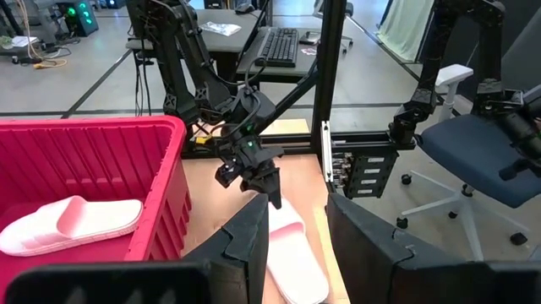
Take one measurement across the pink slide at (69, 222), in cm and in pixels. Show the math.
Physical size ≈ 9.4 cm
Endpoints: (64, 199), (75, 246)
Size in pixels = sqrt((75 - 64)^2 + (246 - 199)^2) = 48 px
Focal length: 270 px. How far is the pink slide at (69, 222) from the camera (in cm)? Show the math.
Depth = focal length * physical size / size in pixels = 270 * 9.4 / 48 = 52.9 cm
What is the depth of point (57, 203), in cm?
53.1
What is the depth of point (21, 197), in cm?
58.5
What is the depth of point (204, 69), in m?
0.548
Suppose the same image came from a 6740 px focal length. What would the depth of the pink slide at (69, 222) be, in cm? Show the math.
Depth = focal length * physical size / size in pixels = 6740 * 9.4 / 48 = 1319.9 cm
